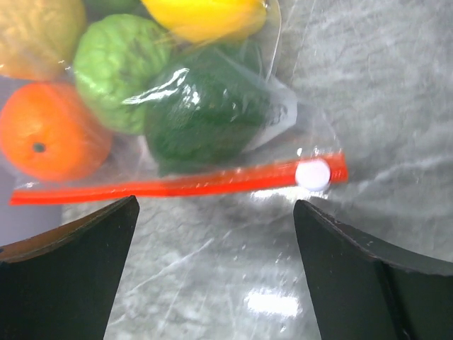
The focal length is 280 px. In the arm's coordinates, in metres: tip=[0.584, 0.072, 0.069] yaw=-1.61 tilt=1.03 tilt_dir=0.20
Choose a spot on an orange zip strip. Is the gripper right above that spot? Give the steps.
Orange zip strip: pixel (253, 180)
Where the gripper would land: (242, 204)
Gap right in the picture ~ 0.013 m
Gap up in the picture ~ 0.016 m
Picture right, in the arm's axes = (cos(yaw), sin(yaw)) = (cos(-1.61), sin(-1.61)) = (-0.039, -0.999)
Picture up, in the arm's axes = (-sin(yaw), cos(yaw)) = (0.999, -0.039)
Move = gap right * picture right + gap up * picture up = 0.013 * (-0.039, -0.999) + 0.016 * (0.999, -0.039) = (0.015, -0.014) m
New position = tip + move = (0.584, 0.072) + (0.015, -0.014) = (0.599, 0.058) m
Distance to move = sqrt(0.015**2 + (-0.014)**2) = 0.021 m
Lined up (within 0.02 m)? 0.021 >= 0.02, so no
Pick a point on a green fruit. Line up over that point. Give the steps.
Green fruit: pixel (124, 49)
Where the gripper would land: (242, 204)
Gap right in the picture ~ -0.046 m
Gap up in the picture ~ 0.085 m
Picture right, in the arm's axes = (cos(yaw), sin(yaw)) = (cos(-1.61), sin(-1.61)) = (-0.039, -0.999)
Picture up, in the arm's axes = (-sin(yaw), cos(yaw)) = (0.999, -0.039)
Move = gap right * picture right + gap up * picture up = -0.046 * (-0.039, -0.999) + 0.085 * (0.999, -0.039) = (0.087, 0.043) m
New position = tip + move = (0.584, 0.072) + (0.087, 0.043) = (0.671, 0.115) m
Distance to move = sqrt(0.087**2 + 0.043**2) = 0.097 m
Lined up to begin with (within 0.02 m)? 0.097 >= 0.02, so no
